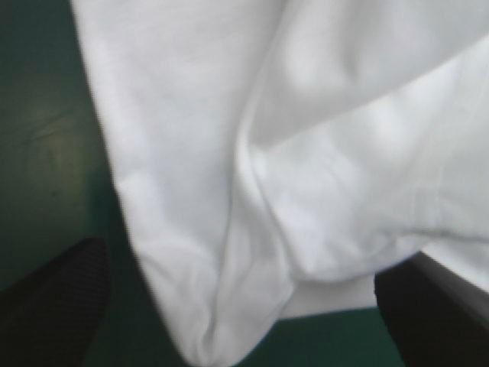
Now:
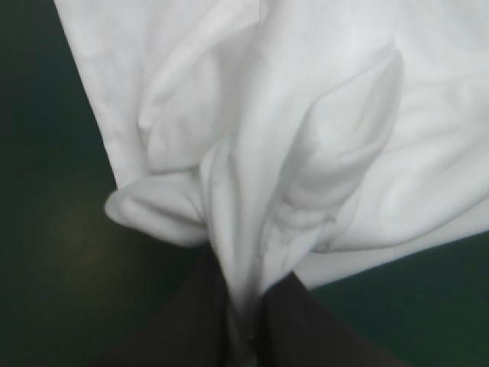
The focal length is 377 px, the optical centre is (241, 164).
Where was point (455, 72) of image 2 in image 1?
out of view
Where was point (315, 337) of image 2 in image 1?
on the gripper
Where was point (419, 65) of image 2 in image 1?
out of view
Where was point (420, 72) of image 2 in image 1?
out of view
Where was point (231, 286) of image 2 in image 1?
moved
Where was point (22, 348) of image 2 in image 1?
out of view
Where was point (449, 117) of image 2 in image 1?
out of view
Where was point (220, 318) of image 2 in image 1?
on the gripper
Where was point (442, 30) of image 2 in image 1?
out of view
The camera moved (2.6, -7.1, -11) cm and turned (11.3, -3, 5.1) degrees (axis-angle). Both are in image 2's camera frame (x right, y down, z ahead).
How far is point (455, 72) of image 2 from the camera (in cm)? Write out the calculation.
In image 1: out of view, so can't triangulate
Depth ≈ 19.1 cm
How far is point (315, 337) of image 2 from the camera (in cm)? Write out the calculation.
In image 1: it moves with the camera, so can't triangulate
Depth ≈ 6.7 cm
